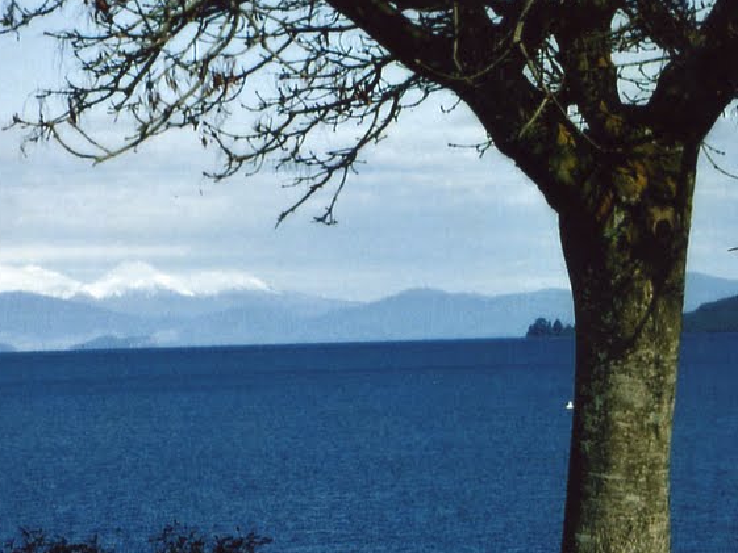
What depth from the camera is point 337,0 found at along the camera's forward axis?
9.16 meters

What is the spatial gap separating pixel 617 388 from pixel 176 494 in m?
55.9

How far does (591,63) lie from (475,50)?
95 cm

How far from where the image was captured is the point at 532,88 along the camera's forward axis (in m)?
9.45

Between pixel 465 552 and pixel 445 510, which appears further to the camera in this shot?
pixel 445 510

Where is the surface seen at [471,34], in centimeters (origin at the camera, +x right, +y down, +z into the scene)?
(72, -171, 939)

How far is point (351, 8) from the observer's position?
30.2 ft

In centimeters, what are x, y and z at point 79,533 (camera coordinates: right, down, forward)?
(-1128, 1006, 5035)

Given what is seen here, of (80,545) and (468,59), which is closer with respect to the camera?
(468,59)

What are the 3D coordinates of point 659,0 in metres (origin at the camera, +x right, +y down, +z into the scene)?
(2.06, -1.96, 9.51)

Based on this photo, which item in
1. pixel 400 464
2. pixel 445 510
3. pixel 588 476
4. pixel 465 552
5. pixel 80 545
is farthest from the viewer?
pixel 400 464

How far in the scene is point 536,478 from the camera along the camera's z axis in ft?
221

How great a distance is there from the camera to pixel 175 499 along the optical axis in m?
61.1

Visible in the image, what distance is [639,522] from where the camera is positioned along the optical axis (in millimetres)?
9264

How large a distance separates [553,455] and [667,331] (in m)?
71.7

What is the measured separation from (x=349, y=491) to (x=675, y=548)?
19522mm

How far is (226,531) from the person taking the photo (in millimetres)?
47946

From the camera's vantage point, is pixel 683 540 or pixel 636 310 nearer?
pixel 636 310

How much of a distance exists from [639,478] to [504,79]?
2.96m

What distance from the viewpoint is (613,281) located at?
31.1ft

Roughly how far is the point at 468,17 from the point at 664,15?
1.39 meters

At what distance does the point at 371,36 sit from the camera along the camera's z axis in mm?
9489

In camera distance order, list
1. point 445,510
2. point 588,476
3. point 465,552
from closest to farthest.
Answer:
point 588,476 < point 465,552 < point 445,510
